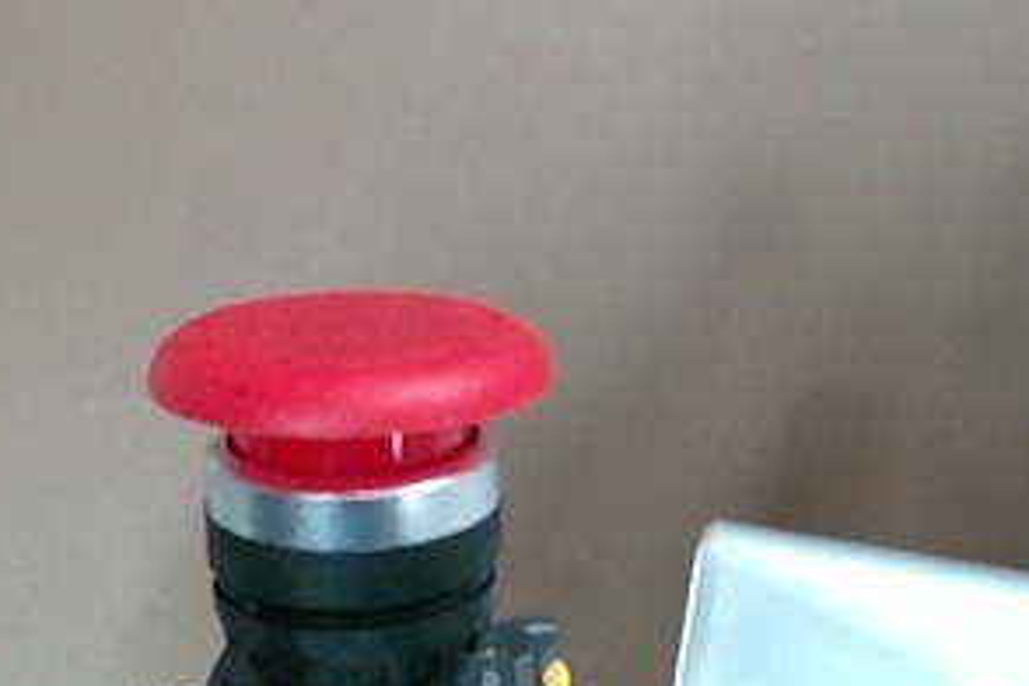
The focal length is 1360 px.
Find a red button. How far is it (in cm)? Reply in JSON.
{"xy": [348, 365], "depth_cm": 12.9}
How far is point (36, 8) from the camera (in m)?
0.497
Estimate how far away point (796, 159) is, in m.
0.457
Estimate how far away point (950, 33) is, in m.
0.437
